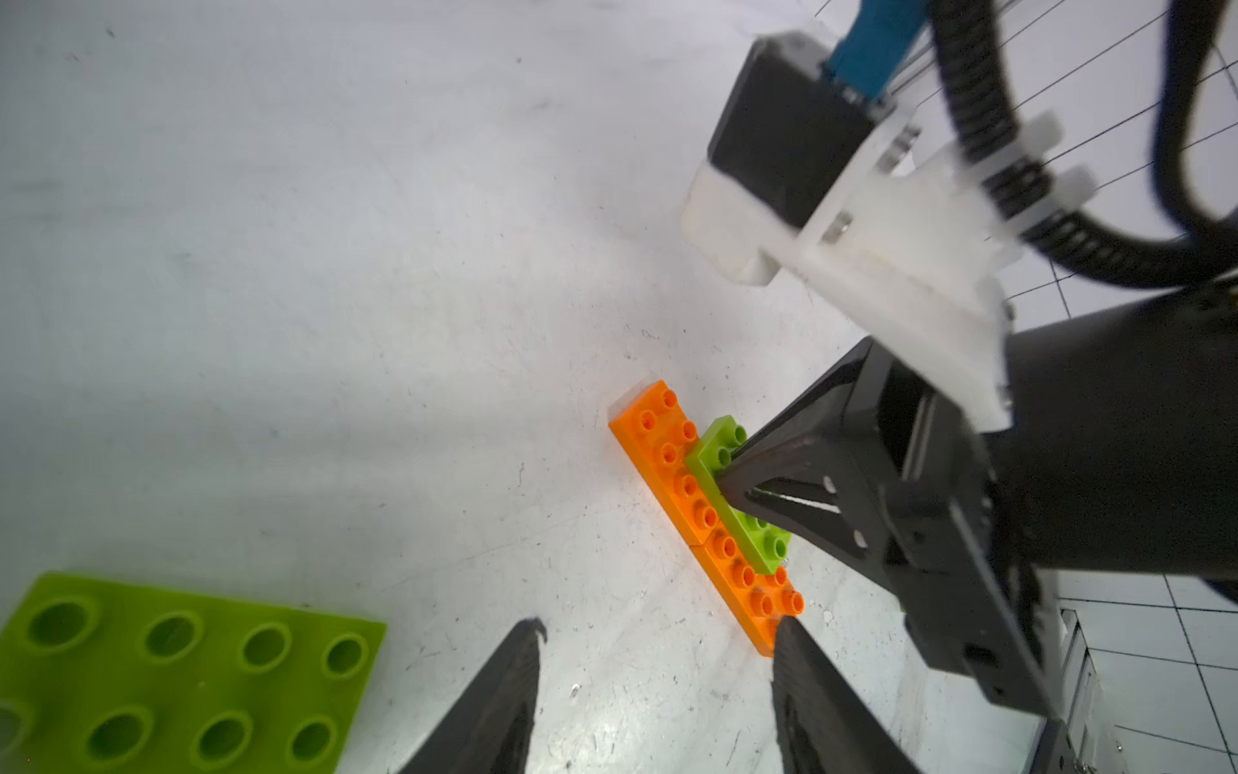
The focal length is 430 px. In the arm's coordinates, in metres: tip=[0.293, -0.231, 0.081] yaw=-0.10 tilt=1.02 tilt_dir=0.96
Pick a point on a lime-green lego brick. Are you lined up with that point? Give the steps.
Lime-green lego brick: at (148, 678)
Going straight down, the gripper lands at: (515, 611)
Gap right in the image ≈ -0.081 m
Gap up in the image ≈ -0.006 m
Image right, in the arm's axes = (cos(yaw), sin(yaw)) = (cos(-0.10), sin(-0.10)) = (0.995, -0.100)
Image up, in the arm's axes = (-sin(yaw), cos(yaw)) = (0.100, 0.995)
Move = gap right · image right + gap up · image up = -0.081 · (0.995, -0.100) + (-0.006) · (0.100, 0.995) = (-0.081, 0.002) m
Target = tip + move = (0.293, -0.231) + (-0.081, 0.002) = (0.212, -0.229) m
Distance to move = √((-0.081)² + 0.002²) = 0.081 m
Lined up (within 0.02 m)? 0.081 ≥ 0.02, so no
